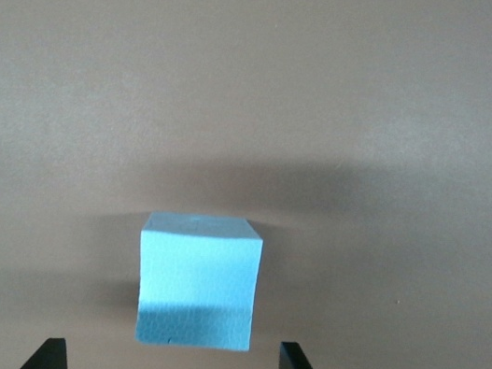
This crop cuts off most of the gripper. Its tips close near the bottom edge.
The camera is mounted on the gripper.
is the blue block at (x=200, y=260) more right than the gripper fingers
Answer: yes
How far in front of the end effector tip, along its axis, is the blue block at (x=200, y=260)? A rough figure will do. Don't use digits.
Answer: one centimetre
